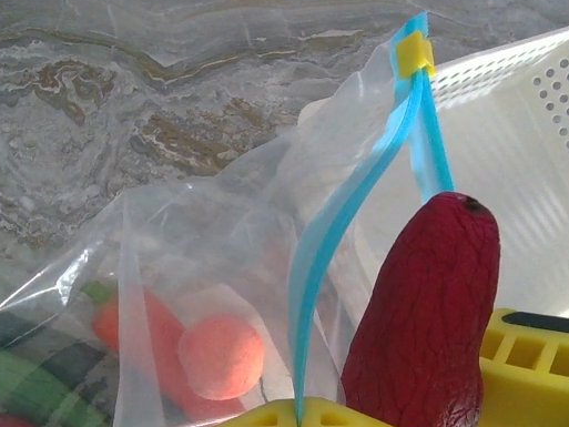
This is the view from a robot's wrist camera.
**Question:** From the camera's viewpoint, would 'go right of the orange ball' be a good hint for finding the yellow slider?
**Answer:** yes

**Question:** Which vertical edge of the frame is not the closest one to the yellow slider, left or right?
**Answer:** left

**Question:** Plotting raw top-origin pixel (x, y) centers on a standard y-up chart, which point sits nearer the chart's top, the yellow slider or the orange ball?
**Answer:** the orange ball

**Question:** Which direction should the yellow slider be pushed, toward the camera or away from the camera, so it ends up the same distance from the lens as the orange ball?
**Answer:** away from the camera

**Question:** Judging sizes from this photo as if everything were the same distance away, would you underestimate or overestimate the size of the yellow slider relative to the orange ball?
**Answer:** overestimate

